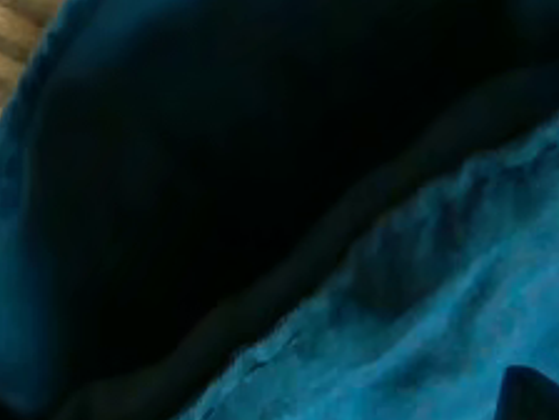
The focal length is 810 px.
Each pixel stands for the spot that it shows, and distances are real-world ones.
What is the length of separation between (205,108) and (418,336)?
0.044m

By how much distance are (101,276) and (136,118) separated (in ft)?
0.060

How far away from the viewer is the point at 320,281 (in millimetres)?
74

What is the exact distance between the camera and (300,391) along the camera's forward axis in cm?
8.0

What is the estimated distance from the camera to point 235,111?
8.5 cm

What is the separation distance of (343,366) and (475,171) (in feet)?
0.075

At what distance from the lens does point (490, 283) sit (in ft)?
0.358

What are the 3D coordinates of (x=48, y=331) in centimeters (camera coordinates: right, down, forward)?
(-2.5, 1.3, 8.9)

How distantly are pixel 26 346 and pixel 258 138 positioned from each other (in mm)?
34

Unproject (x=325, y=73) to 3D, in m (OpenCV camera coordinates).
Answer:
(0.005, -0.014, 0.085)

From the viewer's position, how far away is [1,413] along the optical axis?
88 millimetres

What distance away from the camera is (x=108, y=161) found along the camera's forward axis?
0.085 metres

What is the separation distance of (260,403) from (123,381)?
1.3 centimetres

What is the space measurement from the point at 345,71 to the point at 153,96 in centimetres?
2.0

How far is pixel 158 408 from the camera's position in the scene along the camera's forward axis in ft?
0.245

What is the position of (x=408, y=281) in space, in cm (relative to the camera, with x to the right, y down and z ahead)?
(1.2, 0.6, 7.7)

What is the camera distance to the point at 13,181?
0.271 ft

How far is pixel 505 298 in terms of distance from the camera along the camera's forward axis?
0.112 m
